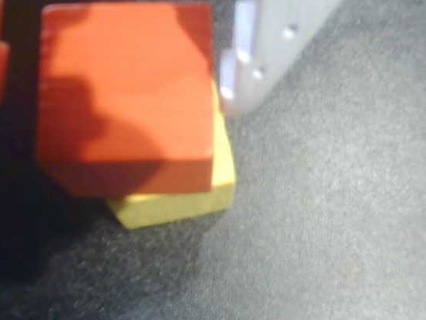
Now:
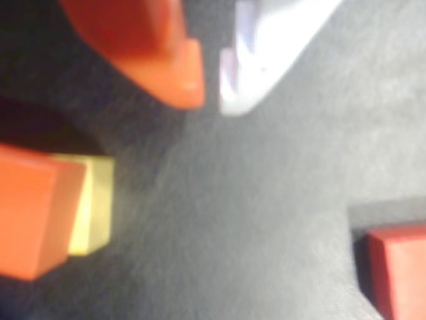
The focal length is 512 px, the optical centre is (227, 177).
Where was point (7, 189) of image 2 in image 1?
[131, 37]
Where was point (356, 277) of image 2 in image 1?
out of view
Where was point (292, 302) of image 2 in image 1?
out of view
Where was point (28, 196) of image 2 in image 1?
[165, 40]
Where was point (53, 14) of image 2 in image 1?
out of view
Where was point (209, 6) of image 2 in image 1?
out of view
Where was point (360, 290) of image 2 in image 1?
out of view
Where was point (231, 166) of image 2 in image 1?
[341, 79]
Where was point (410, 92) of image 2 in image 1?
out of view
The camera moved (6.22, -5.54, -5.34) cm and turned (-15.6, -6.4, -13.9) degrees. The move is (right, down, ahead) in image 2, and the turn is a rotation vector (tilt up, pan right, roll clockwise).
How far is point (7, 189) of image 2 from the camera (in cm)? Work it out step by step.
Match in image 1: (131, 37)
Lens distortion: too large to triangulate
Depth: about 13.6 cm
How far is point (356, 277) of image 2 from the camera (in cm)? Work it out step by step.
Match in image 1: out of view, so can't triangulate
Depth: about 19.0 cm
